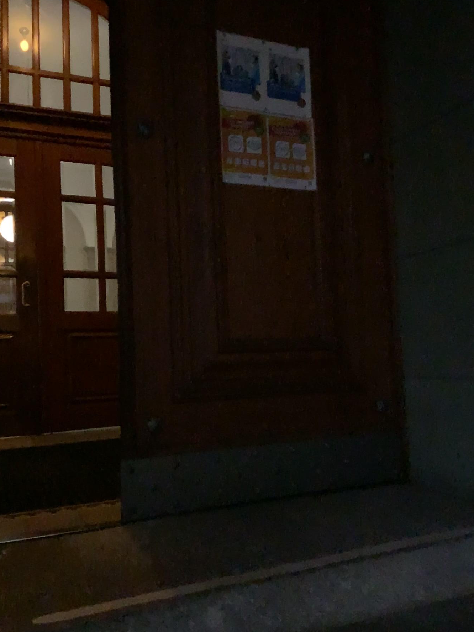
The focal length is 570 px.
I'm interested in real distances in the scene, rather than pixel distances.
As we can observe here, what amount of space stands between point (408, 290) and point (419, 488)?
80cm

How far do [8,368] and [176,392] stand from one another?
3313 millimetres

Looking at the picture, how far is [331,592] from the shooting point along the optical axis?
1.49 meters

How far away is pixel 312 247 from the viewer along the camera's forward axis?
2326 millimetres

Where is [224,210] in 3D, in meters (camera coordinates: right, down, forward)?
(-0.05, -0.41, 2.19)

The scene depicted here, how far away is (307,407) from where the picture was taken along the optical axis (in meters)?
2.27

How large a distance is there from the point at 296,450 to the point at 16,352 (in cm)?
345

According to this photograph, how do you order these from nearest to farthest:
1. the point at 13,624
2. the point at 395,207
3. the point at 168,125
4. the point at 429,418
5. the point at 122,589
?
the point at 13,624 < the point at 122,589 < the point at 168,125 < the point at 429,418 < the point at 395,207

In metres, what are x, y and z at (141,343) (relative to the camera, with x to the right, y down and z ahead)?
(-0.34, 0.10, 2.01)

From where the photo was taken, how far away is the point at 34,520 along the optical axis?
2036 mm

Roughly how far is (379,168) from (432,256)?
1.67 feet

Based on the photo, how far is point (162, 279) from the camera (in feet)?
6.78

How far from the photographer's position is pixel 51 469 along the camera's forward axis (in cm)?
313

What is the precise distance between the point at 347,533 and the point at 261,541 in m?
0.26

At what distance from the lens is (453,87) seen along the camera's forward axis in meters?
2.14

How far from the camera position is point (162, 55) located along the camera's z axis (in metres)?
2.15

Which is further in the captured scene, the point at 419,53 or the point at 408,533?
the point at 419,53

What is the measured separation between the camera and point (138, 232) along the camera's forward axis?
79.8 inches

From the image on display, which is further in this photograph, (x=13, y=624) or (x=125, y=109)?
(x=125, y=109)

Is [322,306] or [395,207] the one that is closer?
[322,306]

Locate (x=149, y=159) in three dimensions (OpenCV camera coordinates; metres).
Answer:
(-0.32, -0.58, 2.08)

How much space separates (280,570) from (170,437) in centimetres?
71

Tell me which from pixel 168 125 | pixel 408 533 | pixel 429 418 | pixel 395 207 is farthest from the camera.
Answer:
pixel 395 207
